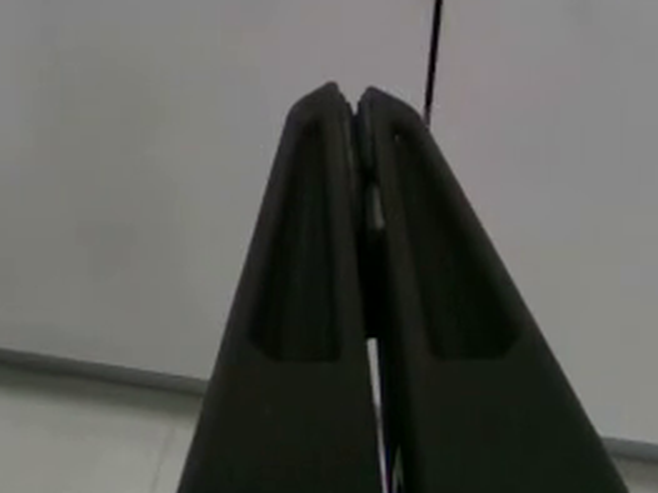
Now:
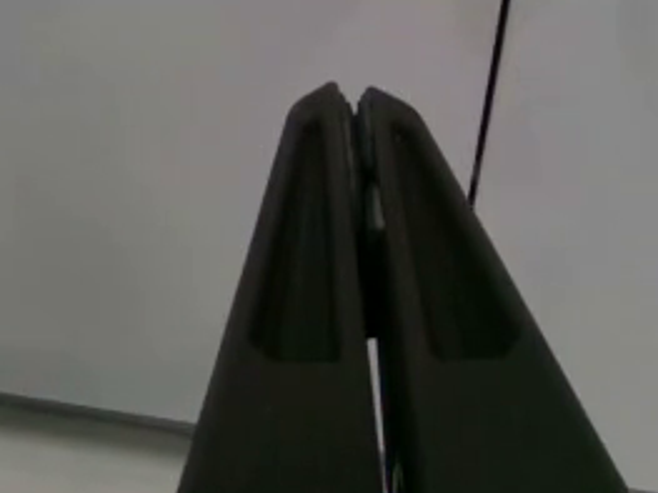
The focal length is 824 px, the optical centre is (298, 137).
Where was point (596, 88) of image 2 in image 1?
[531, 33]
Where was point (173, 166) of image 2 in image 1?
[147, 117]
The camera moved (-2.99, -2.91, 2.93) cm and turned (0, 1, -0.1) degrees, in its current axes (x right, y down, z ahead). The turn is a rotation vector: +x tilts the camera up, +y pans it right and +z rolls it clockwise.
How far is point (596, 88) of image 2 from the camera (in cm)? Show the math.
In image 1: (531, 33)
Lens distortion: small
Corrected for the turn = (531, 33) rotated by (0, -1, 0.1) degrees = (516, 34)
Parallax in x = 516 - 596 = -80 px
Pixels from centre = 516 - 298 = 218 px
Depth = (focal length · move right - pixels from centre · move ahead) / parallax = (824 · (-2.99) - 218 · 2.93) / (-80) = (-2463.76 - 638.74) / (-80) = -3102.5 / (-80) = 38.8 cm
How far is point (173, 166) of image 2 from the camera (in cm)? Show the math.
In image 1: (147, 117)
Lens distortion: small
Corrected for the turn = (147, 117) rotated by (0, -1, 0.1) degrees = (132, 117)
Parallax in y = 117 - 166 = -49 px
Pixels from centre = 117 - 137 = -20 px
Depth = (focal length · move down - pixels from centre · move ahead) / parallax = (824 · (-2.91) - (-20) · 2.93) / (-49) = (-2397.84 - (-58.6)) / (-49) = -2339.24 / (-49) = 47.7 cm
